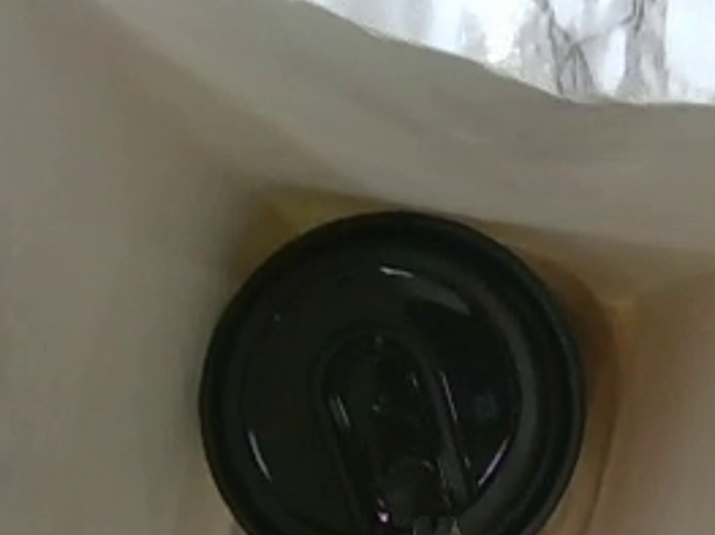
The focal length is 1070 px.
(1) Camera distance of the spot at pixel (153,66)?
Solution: 6.0in.
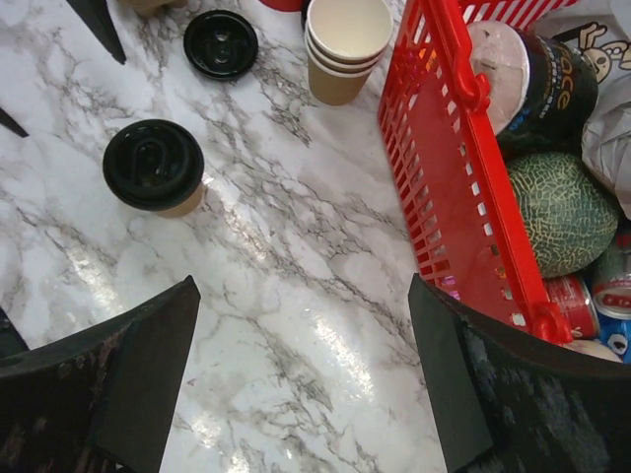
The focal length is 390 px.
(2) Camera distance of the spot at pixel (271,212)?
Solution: 18.1in.
